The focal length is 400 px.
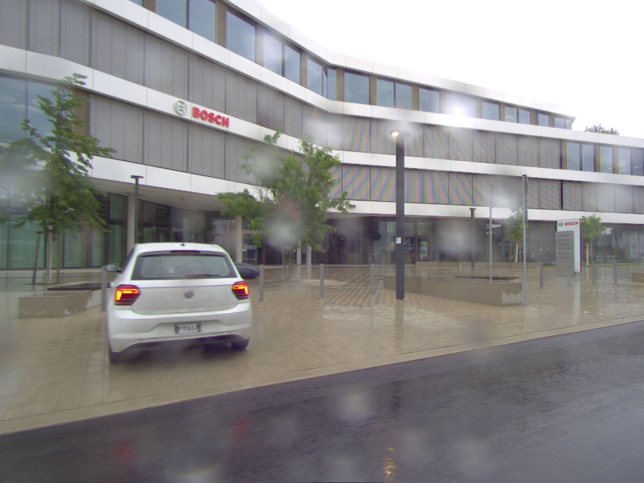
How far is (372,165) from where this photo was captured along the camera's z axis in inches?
1419

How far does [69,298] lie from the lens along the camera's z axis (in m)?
8.15

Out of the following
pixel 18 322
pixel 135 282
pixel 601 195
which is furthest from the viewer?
pixel 601 195

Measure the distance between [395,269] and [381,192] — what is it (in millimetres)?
26078

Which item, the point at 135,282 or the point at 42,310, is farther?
the point at 42,310

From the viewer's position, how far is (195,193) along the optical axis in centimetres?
2653

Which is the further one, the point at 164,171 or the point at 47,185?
the point at 164,171

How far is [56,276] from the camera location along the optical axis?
14629mm

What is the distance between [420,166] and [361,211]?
7.10 meters

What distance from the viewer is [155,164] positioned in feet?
76.9

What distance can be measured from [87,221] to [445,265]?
85.9 ft

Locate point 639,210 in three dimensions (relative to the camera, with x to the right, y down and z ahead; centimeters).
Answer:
(3652, -343, 4359)

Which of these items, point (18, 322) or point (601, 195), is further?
point (601, 195)

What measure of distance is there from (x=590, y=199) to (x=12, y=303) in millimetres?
49506

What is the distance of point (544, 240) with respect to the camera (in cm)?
4157

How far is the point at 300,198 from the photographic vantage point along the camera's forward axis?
15.4m

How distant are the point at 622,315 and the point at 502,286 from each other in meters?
2.50

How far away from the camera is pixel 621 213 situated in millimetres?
42814

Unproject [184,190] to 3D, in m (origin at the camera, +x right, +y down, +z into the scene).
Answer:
(-8.46, -3.05, 25.06)

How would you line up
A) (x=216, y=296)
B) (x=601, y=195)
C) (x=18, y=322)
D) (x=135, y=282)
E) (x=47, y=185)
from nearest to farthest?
(x=135, y=282) → (x=216, y=296) → (x=18, y=322) → (x=47, y=185) → (x=601, y=195)

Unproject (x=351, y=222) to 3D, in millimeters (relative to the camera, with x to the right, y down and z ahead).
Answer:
(3252, -2012, 43434)

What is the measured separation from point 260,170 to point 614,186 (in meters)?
45.7

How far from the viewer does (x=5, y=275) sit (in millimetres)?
16221
